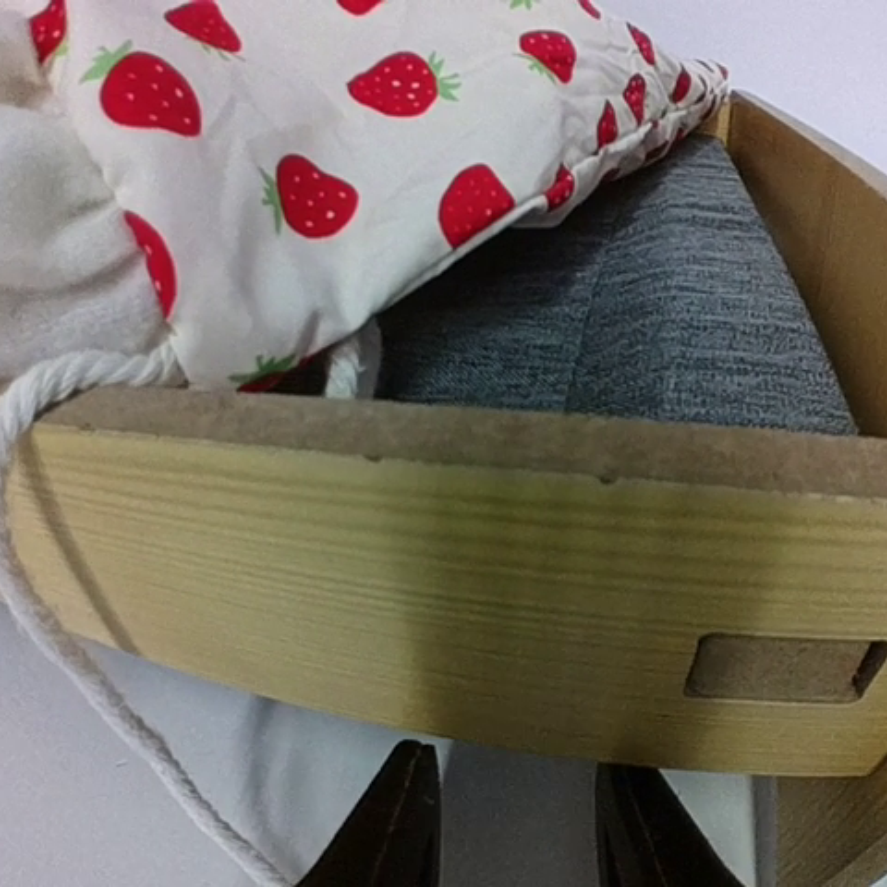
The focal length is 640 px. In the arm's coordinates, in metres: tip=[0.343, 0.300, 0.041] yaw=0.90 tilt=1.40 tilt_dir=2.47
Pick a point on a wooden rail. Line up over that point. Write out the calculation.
Wooden rail: pixel (501, 592)
Spot straight below the gripper: (518, 768)
Offset right in the image ≈ 0.000 m
Offset up in the image ≈ -0.001 m
Image right, in the arm's axes = (cos(yaw), sin(yaw)) = (cos(0.90), sin(0.90)) = (0.622, 0.783)
Image up, in the arm's axes = (-sin(yaw), cos(yaw)) = (-0.783, 0.622)
Move = offset right × image right + offset up × image up = 0.000 × (0.622, 0.783) + (-0.001) × (-0.783, 0.622) = (0.001, -0.001) m
Goal = tip + move = (0.343, 0.300) + (0.001, -0.001) = (0.344, 0.299) m
Distance to move = √(0.001² + (-0.001)²) = 0.001 m
Lined up to begin with (within 0.02 m)? 0.001 < 0.02, so yes
